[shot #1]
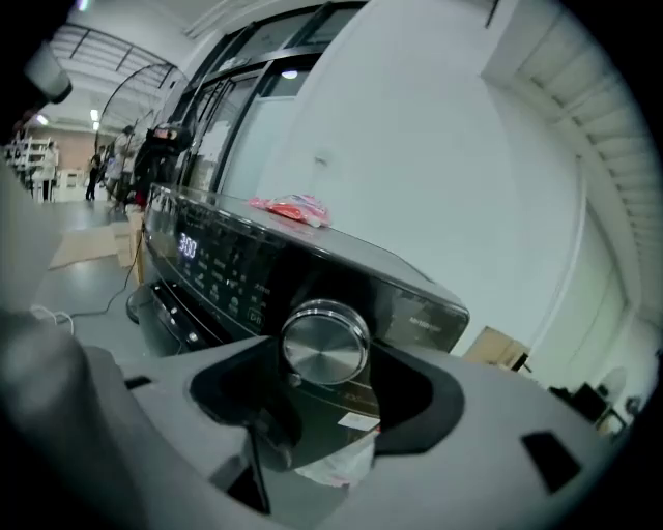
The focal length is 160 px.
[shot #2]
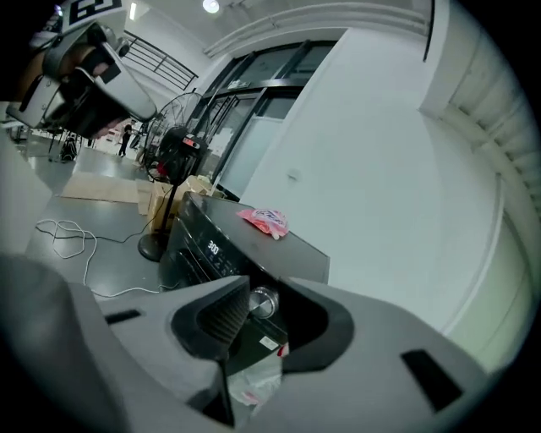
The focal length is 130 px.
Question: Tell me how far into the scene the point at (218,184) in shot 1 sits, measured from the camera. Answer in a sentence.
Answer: That's 1451 mm.

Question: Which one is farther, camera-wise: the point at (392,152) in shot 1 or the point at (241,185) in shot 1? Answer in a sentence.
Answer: The point at (241,185) in shot 1 is the farther one.

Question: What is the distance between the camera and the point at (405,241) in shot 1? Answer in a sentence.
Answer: The point at (405,241) in shot 1 sits about 772 mm away.

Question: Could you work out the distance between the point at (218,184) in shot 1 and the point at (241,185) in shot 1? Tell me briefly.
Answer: Around 352 mm, point to point.

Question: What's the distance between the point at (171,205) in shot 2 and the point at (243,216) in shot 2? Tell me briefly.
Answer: Looks like 901 mm.

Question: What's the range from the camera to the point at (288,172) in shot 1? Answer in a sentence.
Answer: I'd say 898 mm.

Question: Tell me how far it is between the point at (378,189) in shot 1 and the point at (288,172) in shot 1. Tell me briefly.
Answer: roughly 568 mm

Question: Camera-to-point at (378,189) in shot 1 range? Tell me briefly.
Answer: About 768 mm from the camera.

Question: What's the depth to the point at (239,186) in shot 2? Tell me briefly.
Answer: 1790 mm, roughly.

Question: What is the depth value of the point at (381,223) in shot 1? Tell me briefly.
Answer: Looks like 793 mm.

